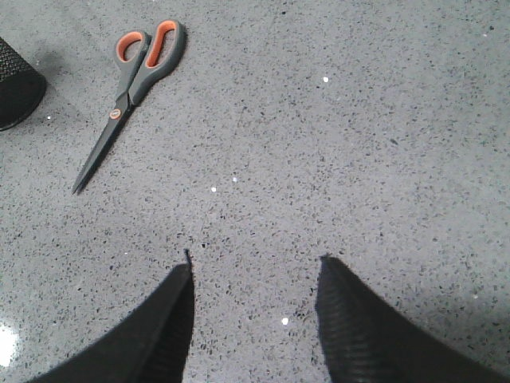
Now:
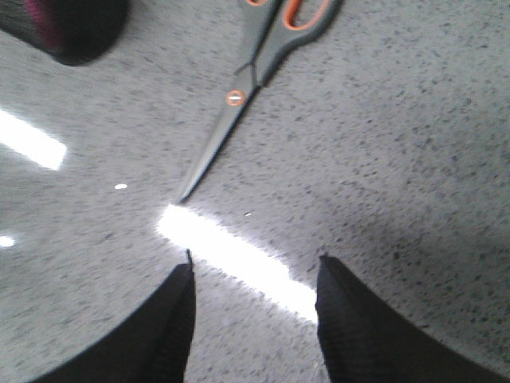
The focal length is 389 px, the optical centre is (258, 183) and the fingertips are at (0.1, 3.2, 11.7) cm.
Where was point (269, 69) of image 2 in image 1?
[138, 94]
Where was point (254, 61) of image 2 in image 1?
[128, 90]
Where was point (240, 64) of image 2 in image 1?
[119, 94]
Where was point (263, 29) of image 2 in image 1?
[133, 73]
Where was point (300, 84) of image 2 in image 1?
[161, 99]
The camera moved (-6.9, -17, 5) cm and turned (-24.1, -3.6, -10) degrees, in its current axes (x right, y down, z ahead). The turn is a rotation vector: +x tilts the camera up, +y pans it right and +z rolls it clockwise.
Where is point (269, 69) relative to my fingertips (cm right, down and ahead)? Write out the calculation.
In image 1: (138, 94)
Lens distortion: small
Without the rotation = (138, 94) rotated by (24.1, 3.6, 10) degrees = (177, -129)
Disparity in y = -129 - 69 = -198 px
Pixels from centre = -129 - 183 = -312 px
Depth = (focal length × move down - pixels from centre × move ahead) / disparity = (389 × (-17) - (-312) × 5) / (-198) = (-6613 - (-1560)) / (-198) = -5053 / (-198) = 25.5 cm
Right of the camera = (x - centre x) × depth / focal length = (269 - 258) × 25.5 / 389 = 0.7 cm
Down from the camera = (y - centre y) × depth / focal length = (69 - 183) × 25.5 / 389 = -7.5 cm
From the fingertips = (right, down, depth) - fingertips = (0.7, -7.5, 25.5) - (0.1, 3.2, 11.7) = (0.6, -10.7, 13.8) cm
Is that point where the fingertips would close? no
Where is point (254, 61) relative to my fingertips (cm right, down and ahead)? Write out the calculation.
In image 1: (128, 90)
Lens distortion: small
Without the rotation = (128, 90) rotated by (24.1, 3.6, 10) degrees = (166, -137)
Disparity in y = -137 - 61 = -198 px
Pixels from centre = -137 - 183 = -320 px
Depth = (focal length × move down - pixels from centre × move ahead) / disparity = (389 × (-17) - (-320) × 5) / (-198) = (-6613 - (-1600)) / (-198) = -5013 / (-198) = 25.3 cm
Right of the camera = (x - centre x) × depth / focal length = (254 - 258) × 25.3 / 389 = -0.3 cm
Down from the camera = (y - centre y) × depth / focal length = (61 - 183) × 25.3 / 389 = -7.9 cm
From the fingertips = (right, down, depth) - fingertips = (-0.3, -7.9, 25.3) - (0.1, 3.2, 11.7) = (-0.4, -11.1, 13.6) cm
Is that point where the fingertips would close? no
